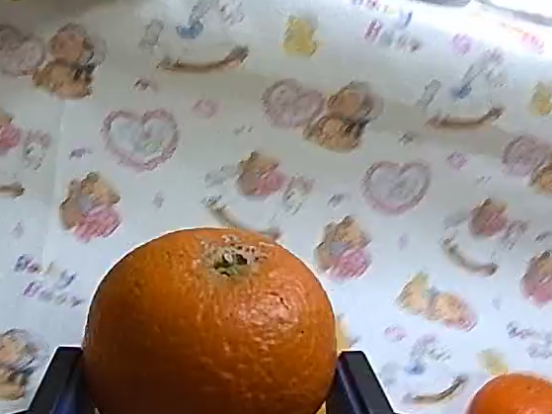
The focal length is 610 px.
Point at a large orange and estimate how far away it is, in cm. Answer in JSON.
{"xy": [209, 347], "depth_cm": 9.5}
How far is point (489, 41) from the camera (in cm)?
26.2
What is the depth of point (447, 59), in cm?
26.3
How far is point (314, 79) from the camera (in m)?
0.270
